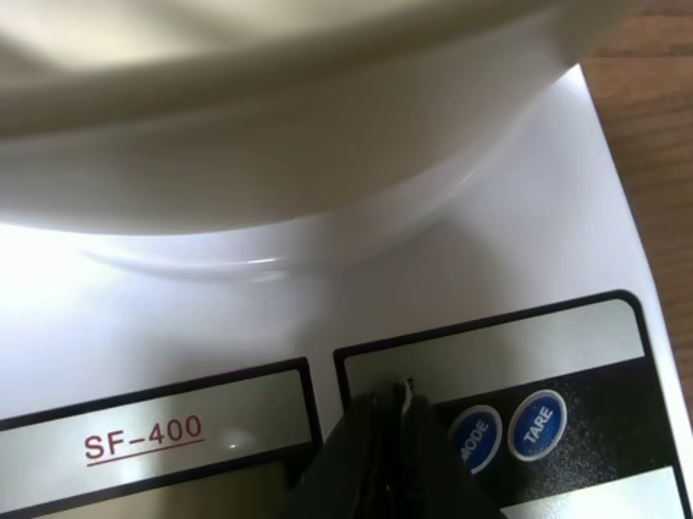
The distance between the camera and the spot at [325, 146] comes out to 9.1 cm.
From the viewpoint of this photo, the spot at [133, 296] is 9.8 cm away.
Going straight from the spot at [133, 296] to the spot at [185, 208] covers 2.2 cm.
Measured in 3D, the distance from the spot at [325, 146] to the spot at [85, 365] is 6.4 cm.
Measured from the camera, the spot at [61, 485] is 9.4 cm away.
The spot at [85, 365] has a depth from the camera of 9.7 cm.
